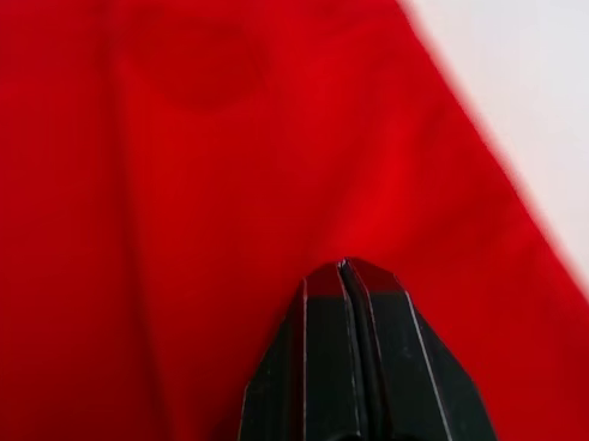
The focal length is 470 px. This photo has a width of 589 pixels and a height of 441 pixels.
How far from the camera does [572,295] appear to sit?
0.093 meters

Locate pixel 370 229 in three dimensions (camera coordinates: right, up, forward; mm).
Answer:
(16, -2, 101)

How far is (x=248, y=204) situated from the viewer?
10.3 cm

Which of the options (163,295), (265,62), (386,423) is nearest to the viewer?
(386,423)

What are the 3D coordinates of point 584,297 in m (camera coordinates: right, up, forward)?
(0.059, -0.016, 0.092)

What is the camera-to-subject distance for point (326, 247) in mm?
97

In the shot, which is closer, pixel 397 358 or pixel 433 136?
pixel 397 358

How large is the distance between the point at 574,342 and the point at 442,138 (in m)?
0.053

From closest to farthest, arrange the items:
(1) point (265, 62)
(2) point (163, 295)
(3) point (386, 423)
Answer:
(3) point (386, 423) < (2) point (163, 295) < (1) point (265, 62)

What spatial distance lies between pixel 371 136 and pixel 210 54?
0.155 ft

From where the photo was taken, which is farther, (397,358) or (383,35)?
(383,35)

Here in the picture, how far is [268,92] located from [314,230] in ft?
0.133

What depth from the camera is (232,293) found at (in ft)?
0.298

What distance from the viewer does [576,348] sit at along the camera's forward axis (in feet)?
0.286

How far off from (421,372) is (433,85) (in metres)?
0.084

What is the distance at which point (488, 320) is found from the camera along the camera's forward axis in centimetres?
9.1

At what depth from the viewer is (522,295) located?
0.308 feet

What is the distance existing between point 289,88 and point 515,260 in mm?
68

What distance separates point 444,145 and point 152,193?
68 millimetres

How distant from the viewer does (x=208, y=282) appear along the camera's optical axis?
9.2cm

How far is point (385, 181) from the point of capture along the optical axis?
0.352 feet

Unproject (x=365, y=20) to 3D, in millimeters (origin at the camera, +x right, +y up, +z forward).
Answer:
(20, 57, 134)

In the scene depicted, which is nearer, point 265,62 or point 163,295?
point 163,295
